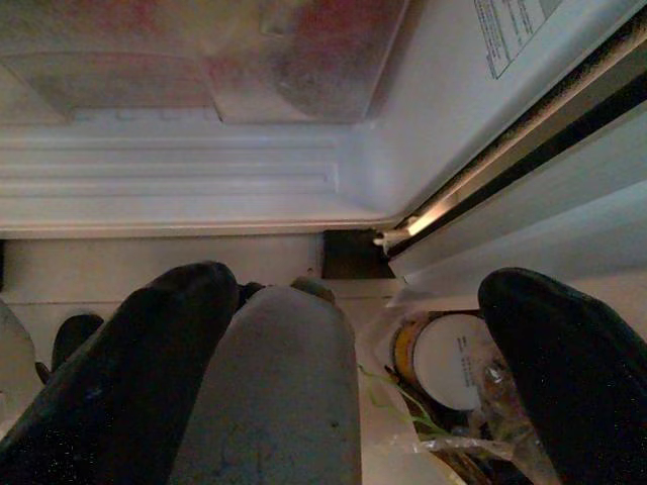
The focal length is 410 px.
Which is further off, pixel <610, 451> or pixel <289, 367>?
Pixel <289, 367>.
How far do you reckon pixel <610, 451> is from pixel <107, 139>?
0.456 m.
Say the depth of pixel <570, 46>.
0.149 m.
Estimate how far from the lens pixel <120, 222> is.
0.422 m.
